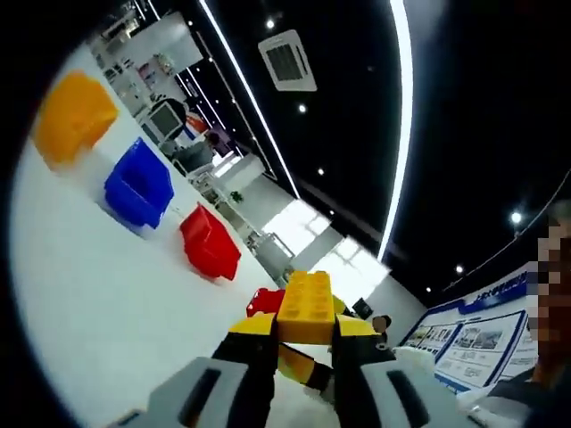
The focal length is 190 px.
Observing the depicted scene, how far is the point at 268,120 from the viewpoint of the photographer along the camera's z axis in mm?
3818

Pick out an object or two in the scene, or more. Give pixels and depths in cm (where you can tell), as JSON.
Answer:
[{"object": "white table", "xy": [107, 312]}, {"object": "red block", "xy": [265, 300]}, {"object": "yellow block", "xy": [305, 308], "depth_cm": 10.9}]

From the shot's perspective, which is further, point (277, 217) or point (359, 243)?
point (277, 217)

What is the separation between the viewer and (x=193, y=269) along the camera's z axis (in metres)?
0.311

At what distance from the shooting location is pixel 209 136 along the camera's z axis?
7.431ft

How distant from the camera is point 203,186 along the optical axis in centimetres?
402.3

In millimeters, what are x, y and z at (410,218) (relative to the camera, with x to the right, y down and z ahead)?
(1904, -208, 2803)

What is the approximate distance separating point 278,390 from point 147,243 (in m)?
0.297

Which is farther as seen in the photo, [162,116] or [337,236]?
[337,236]

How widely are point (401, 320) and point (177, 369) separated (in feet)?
16.354

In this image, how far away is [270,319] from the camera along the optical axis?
99mm

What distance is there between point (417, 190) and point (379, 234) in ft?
5.922

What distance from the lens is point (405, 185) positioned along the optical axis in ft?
7.694

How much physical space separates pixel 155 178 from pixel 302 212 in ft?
17.302

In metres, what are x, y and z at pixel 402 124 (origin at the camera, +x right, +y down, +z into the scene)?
(1.028, -1.049, 1.441)

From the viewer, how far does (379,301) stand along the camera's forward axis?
13.710 ft

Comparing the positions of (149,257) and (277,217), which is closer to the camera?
(149,257)

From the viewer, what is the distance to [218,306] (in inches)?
11.45
